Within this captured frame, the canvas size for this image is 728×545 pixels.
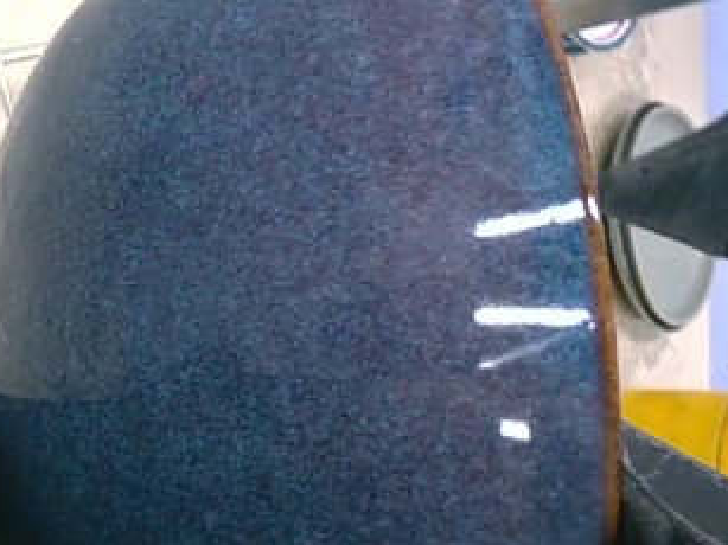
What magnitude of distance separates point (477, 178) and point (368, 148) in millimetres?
11

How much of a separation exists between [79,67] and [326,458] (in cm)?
5.0

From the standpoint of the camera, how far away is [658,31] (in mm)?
661

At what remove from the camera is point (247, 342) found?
8.5 centimetres

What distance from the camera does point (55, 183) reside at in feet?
0.311

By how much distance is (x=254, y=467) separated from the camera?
0.281ft

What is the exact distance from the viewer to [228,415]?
0.086 m

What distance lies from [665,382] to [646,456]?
1.883 ft

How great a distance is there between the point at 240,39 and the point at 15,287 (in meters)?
0.036

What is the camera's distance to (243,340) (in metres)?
0.085

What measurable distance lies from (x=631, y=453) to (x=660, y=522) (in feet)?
0.061

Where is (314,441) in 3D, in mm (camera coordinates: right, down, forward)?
(-5, 15, 85)

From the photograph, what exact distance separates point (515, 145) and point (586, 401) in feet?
0.080

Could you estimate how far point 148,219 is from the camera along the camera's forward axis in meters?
0.089

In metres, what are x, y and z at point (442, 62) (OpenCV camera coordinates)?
(0.008, -0.021, 0.090)

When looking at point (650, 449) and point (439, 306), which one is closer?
point (439, 306)

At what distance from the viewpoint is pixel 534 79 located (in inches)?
3.55

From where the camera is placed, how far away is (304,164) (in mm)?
87

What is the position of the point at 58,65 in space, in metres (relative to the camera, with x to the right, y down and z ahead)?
(-0.035, -0.024, 0.103)
